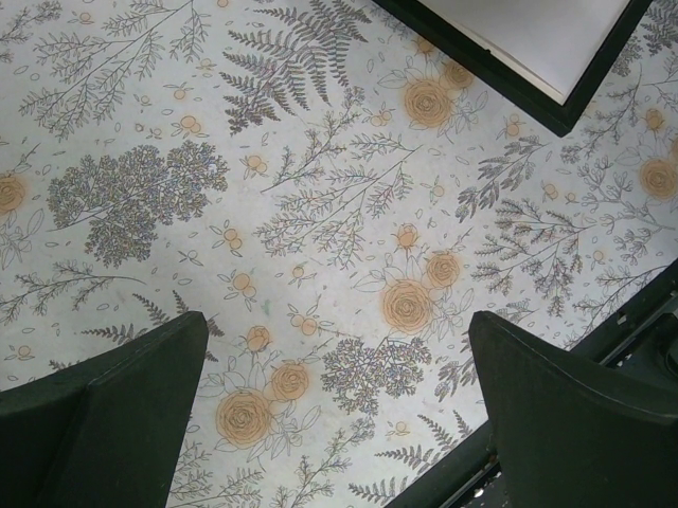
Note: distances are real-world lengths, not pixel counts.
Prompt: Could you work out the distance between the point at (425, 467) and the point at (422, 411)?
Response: 4.1cm

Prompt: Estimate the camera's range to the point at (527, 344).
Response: 10.8cm

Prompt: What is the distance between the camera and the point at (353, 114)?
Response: 37.4cm

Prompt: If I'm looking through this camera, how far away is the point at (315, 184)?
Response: 36.1cm

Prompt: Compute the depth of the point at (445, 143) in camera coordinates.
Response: 37.9cm

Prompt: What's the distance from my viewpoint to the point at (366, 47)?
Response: 38.4cm

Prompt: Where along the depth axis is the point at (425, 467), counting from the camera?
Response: 33.7cm

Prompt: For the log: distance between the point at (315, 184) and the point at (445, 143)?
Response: 11.5cm

